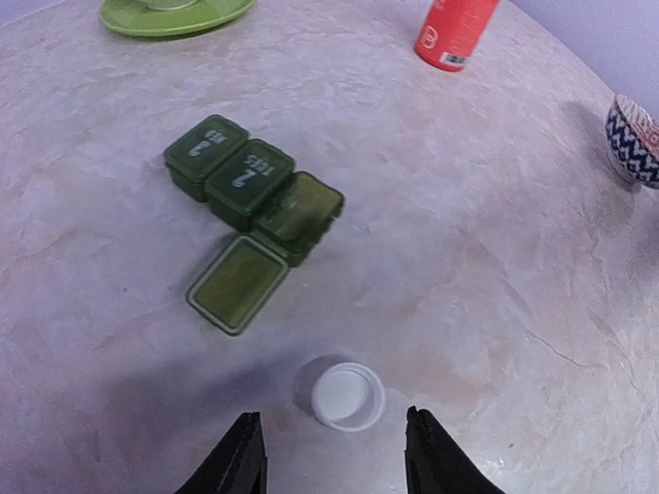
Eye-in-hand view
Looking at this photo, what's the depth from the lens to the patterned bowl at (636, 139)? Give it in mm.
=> 240
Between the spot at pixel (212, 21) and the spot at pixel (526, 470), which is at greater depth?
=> spot at pixel (212, 21)
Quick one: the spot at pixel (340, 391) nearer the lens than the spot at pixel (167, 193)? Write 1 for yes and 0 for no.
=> 1
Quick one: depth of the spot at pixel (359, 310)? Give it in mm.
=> 170
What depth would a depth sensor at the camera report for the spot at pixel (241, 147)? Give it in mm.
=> 173
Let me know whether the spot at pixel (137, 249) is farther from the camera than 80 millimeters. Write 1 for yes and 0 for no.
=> 1
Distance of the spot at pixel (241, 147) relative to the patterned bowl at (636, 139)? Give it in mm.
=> 335
